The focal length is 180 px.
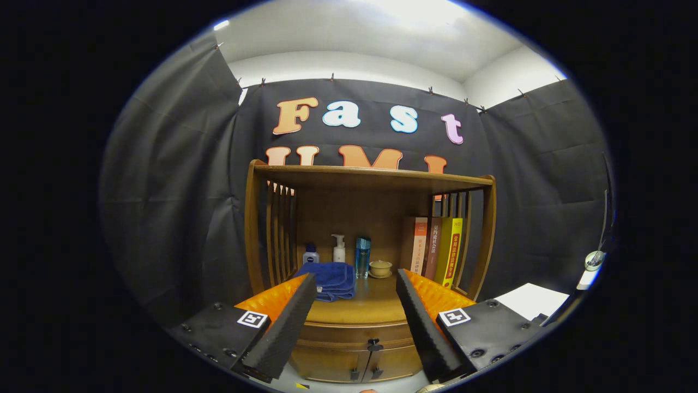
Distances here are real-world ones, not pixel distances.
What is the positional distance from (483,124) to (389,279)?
152.1cm

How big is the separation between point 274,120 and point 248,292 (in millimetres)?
1269

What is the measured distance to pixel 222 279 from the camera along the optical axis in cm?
73.3

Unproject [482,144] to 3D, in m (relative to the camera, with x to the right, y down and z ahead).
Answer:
(0.980, -0.516, 1.028)

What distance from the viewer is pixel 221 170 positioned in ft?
2.709

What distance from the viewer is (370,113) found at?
0.972 metres

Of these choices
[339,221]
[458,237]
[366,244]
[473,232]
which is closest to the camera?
[458,237]

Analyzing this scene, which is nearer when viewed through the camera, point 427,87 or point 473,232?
point 473,232

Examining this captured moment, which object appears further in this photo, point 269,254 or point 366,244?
point 366,244

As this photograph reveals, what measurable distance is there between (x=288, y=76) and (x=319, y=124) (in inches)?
27.00

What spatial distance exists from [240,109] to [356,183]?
116.7 cm

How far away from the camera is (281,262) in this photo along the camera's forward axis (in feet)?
1.668

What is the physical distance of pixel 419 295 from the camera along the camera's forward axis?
97 millimetres

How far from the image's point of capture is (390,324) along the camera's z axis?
322mm

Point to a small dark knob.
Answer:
[374,345]

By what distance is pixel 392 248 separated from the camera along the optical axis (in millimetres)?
695

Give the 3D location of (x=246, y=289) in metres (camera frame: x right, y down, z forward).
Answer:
(-0.681, 0.620, 0.858)

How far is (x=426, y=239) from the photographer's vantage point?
0.544m
